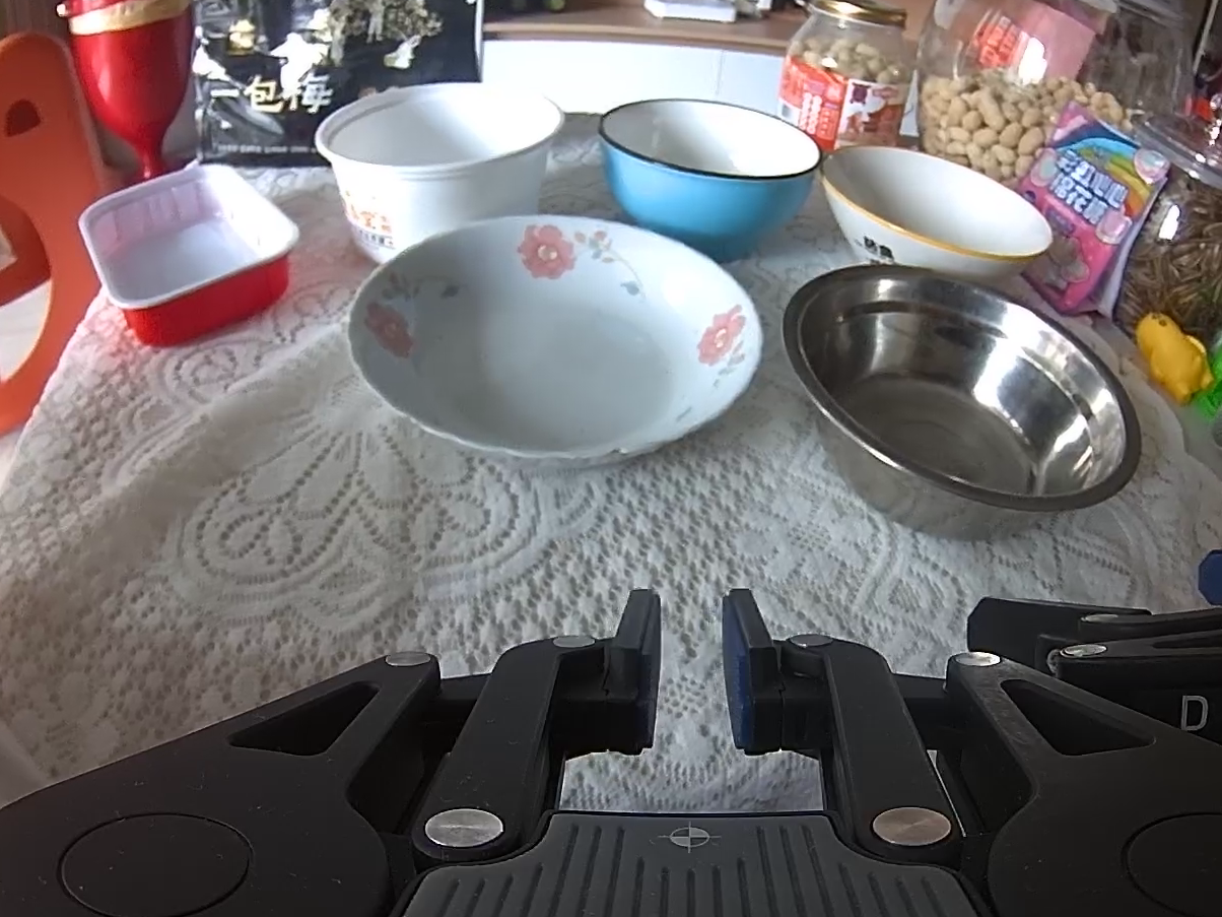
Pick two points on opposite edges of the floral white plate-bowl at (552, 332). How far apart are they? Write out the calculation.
Physical size: about 18.7 cm
Edge pixels: (348, 322), (761, 360)
Size in pixels = sqrt((761 - 348)^2 + (360 - 322)^2) = 415 px
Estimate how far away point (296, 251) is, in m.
0.43
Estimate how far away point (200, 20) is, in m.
0.45
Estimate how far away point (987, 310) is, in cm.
37.7
